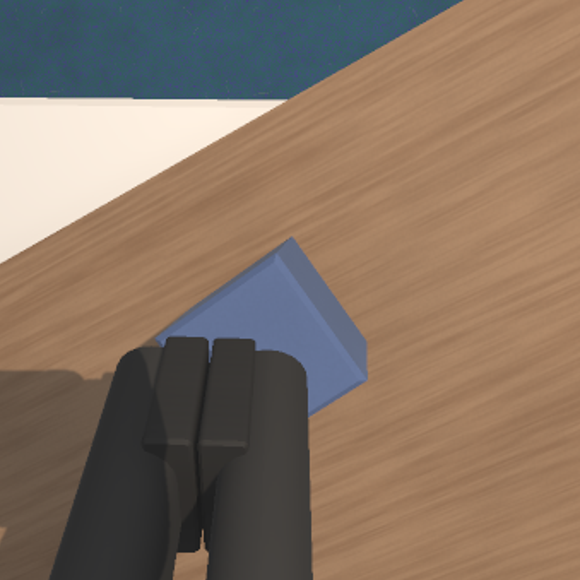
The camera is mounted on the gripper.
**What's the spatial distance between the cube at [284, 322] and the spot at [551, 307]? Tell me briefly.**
About 0.070 m apart.

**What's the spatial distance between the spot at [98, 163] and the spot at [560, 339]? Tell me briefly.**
About 0.124 m apart.

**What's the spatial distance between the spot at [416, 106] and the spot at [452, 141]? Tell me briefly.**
About 0.012 m apart.

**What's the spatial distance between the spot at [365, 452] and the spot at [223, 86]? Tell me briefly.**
About 0.831 m apart.

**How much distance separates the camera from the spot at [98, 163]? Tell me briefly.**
Roughly 0.169 m from the viewpoint.

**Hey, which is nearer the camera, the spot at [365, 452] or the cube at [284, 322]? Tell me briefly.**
That's the cube at [284, 322].

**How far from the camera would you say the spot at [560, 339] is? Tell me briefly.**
Maybe 0.163 m.

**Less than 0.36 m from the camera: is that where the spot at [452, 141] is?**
yes

